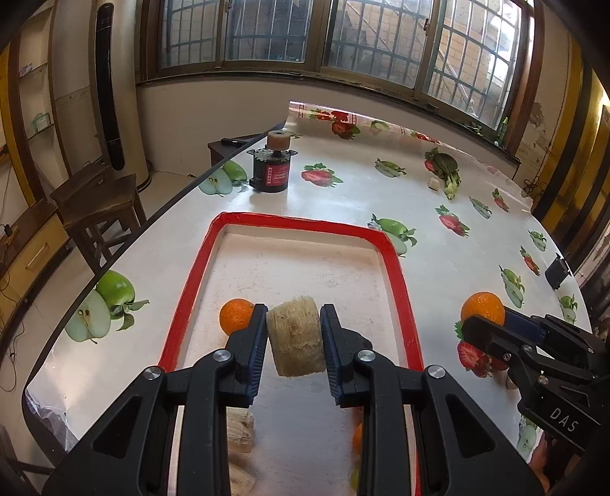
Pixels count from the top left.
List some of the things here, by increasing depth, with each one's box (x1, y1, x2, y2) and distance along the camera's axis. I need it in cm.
1. white tray with red rim: [159, 213, 423, 496]; 13.1 cm
2. small black object: [247, 148, 297, 193]; 32.6 cm
3. green leafy vegetable: [425, 147, 461, 200]; 50.4 cm
4. small black object: [220, 138, 248, 148]; 111.8 cm

